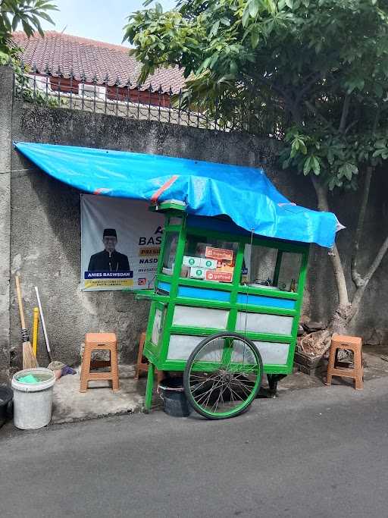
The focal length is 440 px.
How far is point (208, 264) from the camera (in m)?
4.30
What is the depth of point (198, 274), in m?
4.28
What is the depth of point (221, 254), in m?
4.34
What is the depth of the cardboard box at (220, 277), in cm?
435.2
